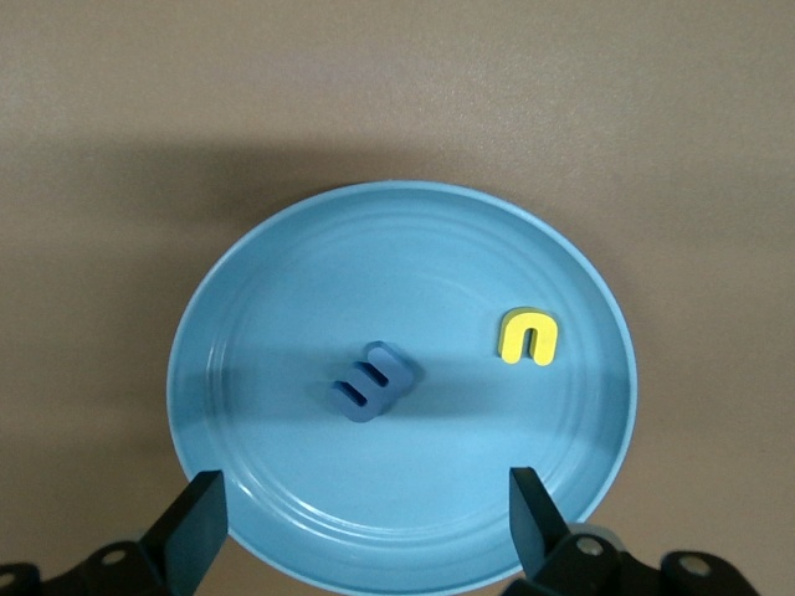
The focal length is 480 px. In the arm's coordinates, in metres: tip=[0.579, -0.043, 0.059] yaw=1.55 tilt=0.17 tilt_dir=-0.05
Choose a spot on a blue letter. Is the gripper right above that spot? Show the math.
Blue letter: at (374, 379)
Going straight down, the gripper lands at: (375, 399)
Error right in the picture ~ 0.000 m
Error up in the picture ~ 0.009 m
Picture right, in the arm's axes = (cos(yaw), sin(yaw)) = (cos(1.55), sin(1.55)) = (0.021, 1.000)
Picture up, in the arm's axes = (-sin(yaw), cos(yaw)) = (-1.000, 0.021)
Move = error right * picture right + error up * picture up = 0.000 * (0.021, 1.000) + 0.009 * (-1.000, 0.021) = (-0.009, 0.000) m
New position = tip + move = (0.579, -0.043) + (-0.009, 0.000) = (0.570, -0.043) m
Distance to move = sqrt((-0.009)**2 + 0.000**2) = 0.009 m
Lined up (within 0.02 m)? 0.009 < 0.02, so yes
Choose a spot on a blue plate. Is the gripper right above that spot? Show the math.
Blue plate: at (249, 311)
Going straight down, the gripper lands at: (375, 399)
Error right in the picture ~ -0.053 m
Error up in the picture ~ 0.042 m
Picture right, in the arm's axes = (cos(yaw), sin(yaw)) = (cos(1.55), sin(1.55)) = (0.021, 1.000)
Picture up, in the arm's axes = (-sin(yaw), cos(yaw)) = (-1.000, 0.021)
Move = error right * picture right + error up * picture up = -0.053 * (0.021, 1.000) + 0.042 * (-1.000, 0.021) = (-0.043, -0.052) m
New position = tip + move = (0.579, -0.043) + (-0.043, -0.052) = (0.536, -0.095) m
Distance to move = sqrt((-0.043)**2 + (-0.052)**2) = 0.067 m
Lined up (within 0.02 m)? 0.067 >= 0.02, so no
